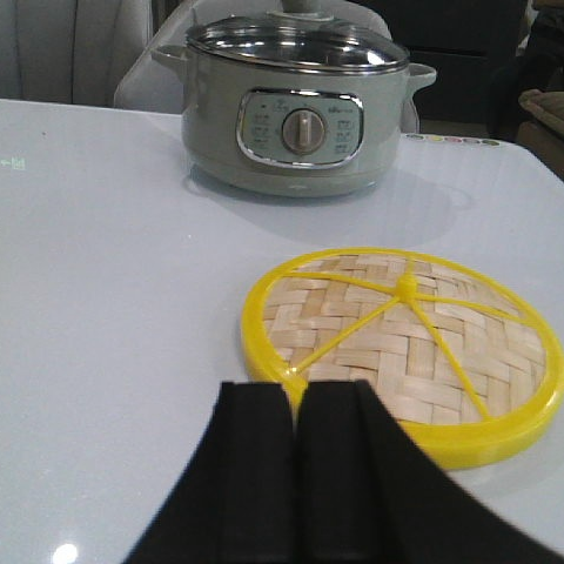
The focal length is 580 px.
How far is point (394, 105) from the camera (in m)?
0.59
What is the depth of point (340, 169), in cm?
57.7
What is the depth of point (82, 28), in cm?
136.1
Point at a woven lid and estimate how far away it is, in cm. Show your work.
Position in the image: (404, 343)
Opposite edges: (255, 285), (557, 410)
Apparent span = √((557 - 255)² + (410 - 285)²) = 327 px
Actual span ≈ 21.4 cm
Distance from the camera = focal length · actual span / apparent span = 580 · 21.4 / 327 = 38.0 cm
